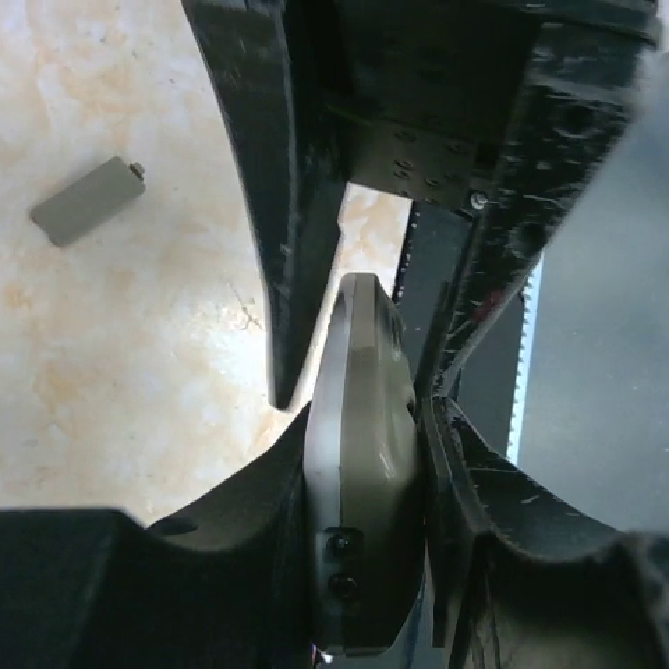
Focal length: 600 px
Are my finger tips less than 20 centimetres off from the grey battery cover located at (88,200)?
Nope.
